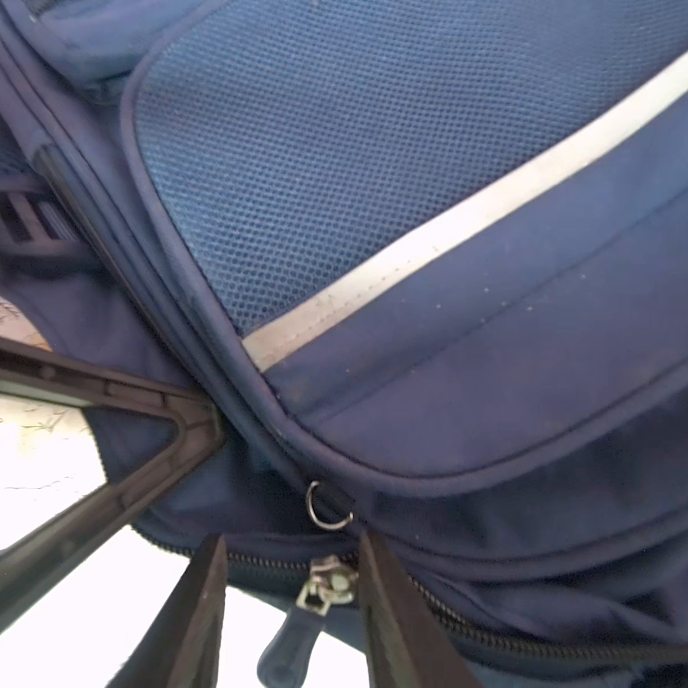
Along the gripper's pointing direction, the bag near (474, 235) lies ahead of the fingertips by 3.9 centimeters.
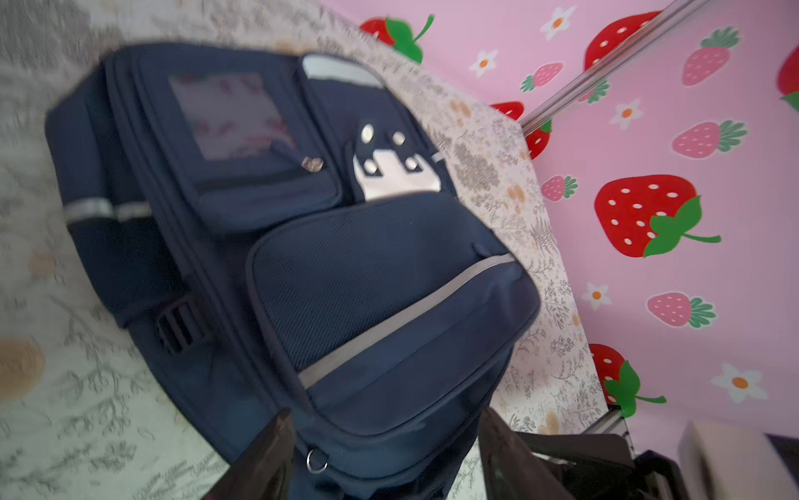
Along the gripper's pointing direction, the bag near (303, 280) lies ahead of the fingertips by 10.6 centimeters.
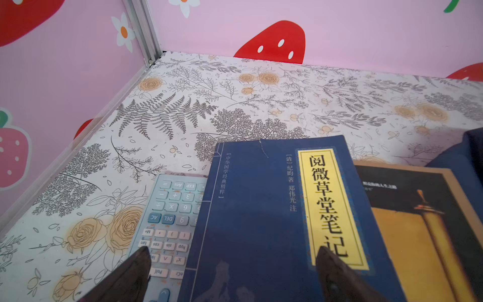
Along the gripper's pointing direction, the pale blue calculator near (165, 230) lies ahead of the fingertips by 5.4 centimeters.
